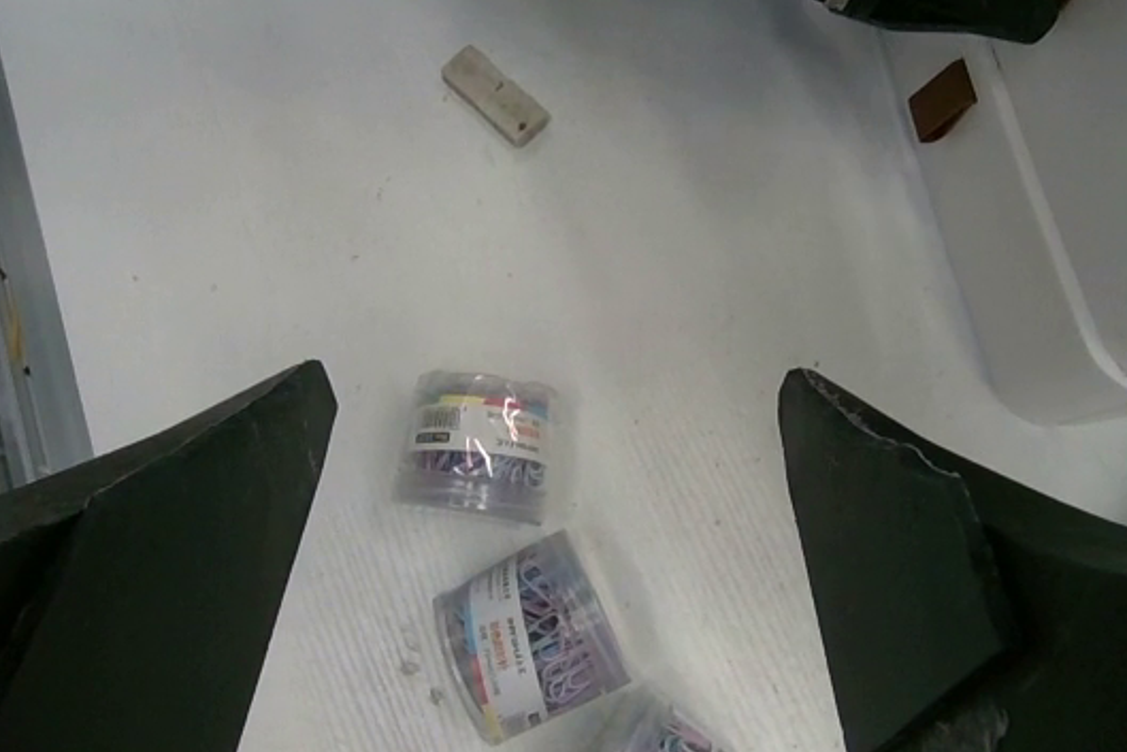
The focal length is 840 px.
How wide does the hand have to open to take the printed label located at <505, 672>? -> ~18mm
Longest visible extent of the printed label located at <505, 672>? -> ~53mm
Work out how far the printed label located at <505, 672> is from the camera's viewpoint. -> ~277mm
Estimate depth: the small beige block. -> ~398mm
